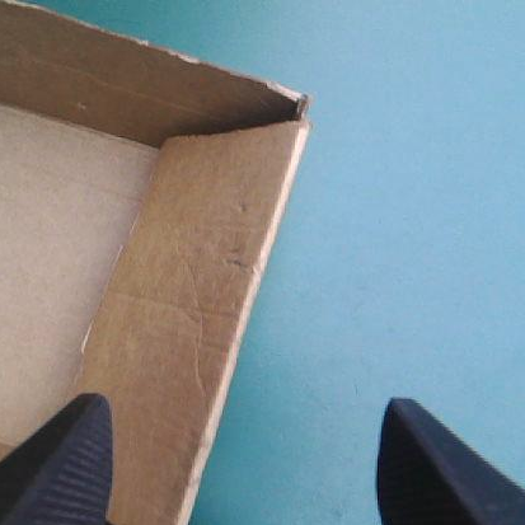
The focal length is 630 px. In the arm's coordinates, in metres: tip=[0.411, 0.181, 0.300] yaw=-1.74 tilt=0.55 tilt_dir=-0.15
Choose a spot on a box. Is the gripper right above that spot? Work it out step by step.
Box: at (60, 190)
Where the gripper would land: (242, 410)
Gap right in the image ~ -0.101 m
Gap up in the image ~ 0.116 m
Image right, in the arm's axes = (cos(yaw), sin(yaw)) = (cos(-1.74), sin(-1.74)) = (-0.168, -0.986)
Image up, in the arm's axes = (-sin(yaw), cos(yaw)) = (0.986, -0.168)
Move = gap right * image right + gap up * image up = -0.101 * (-0.168, -0.986) + 0.116 * (0.986, -0.168) = (0.131, 0.080) m
New position = tip + move = (0.411, 0.181) + (0.131, 0.080) = (0.542, 0.261) m
Distance to move = sqrt(0.131**2 + 0.080**2) = 0.153 m
Lined up (within 0.02 m)? 0.153 >= 0.02, so no
